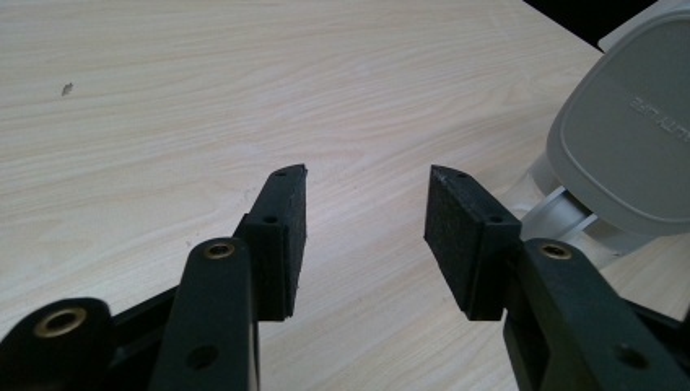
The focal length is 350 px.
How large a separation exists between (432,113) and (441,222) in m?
0.274

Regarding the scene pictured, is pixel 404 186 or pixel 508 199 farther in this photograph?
pixel 404 186

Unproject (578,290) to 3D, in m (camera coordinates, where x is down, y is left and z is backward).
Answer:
(0.017, -0.041, -0.062)

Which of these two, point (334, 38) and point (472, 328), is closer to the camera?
point (472, 328)

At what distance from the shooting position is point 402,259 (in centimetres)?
24.2

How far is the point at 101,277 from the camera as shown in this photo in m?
0.192

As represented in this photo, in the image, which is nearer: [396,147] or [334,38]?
[396,147]

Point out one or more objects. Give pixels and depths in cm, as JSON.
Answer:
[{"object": "lid", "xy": [625, 147], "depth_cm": 15.0}]

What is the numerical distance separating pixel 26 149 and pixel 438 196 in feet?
0.887

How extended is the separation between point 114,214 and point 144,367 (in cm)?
19.0

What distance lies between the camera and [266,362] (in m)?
0.184

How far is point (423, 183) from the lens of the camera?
29.1cm

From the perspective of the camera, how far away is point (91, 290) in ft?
0.614

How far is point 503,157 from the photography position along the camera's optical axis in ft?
1.105

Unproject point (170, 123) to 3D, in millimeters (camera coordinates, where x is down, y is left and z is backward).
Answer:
(-56, 135, -271)

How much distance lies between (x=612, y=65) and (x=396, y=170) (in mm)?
167

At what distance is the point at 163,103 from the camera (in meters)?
0.281

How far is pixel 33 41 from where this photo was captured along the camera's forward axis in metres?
0.292
